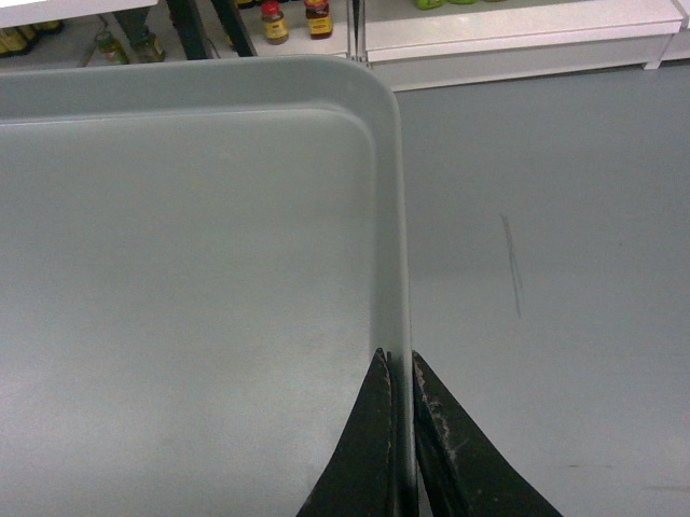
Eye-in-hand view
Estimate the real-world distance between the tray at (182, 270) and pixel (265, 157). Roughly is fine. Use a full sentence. The 3D distance between the tray at (182, 270) and pixel (265, 157) comes to 2 in.
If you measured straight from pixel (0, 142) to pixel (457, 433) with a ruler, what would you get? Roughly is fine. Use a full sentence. The real-world distance between pixel (0, 142) and pixel (457, 433) is approximately 8 in.
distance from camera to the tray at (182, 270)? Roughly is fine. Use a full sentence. Relative to the camera, the tray at (182, 270) sits at a depth of 5 in.
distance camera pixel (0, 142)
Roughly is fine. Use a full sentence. Along the camera's viewing axis, pixel (0, 142) is 6 in out.
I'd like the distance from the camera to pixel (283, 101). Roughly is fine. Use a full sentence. The distance between the lens and pixel (283, 101) is 6 in.
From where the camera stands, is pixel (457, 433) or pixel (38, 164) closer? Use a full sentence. Comparing how far pixel (457, 433) and pixel (38, 164) are from the camera, the nearer is pixel (457, 433).
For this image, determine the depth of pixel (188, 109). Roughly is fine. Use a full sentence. In this image, the depth of pixel (188, 109) is roughly 6 in.
